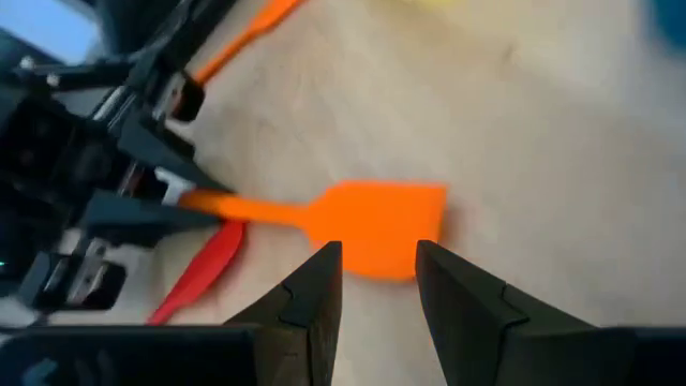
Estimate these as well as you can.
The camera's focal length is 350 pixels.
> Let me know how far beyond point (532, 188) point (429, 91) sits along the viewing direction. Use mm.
Approximately 49 mm
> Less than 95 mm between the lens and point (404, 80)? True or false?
False
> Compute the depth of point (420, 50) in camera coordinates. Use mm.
Approximately 198 mm
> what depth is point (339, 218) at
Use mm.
Approximately 167 mm
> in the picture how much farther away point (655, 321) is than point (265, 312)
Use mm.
Approximately 39 mm
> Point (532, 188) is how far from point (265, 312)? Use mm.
Approximately 117 mm
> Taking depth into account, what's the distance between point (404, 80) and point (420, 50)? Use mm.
Approximately 20 mm
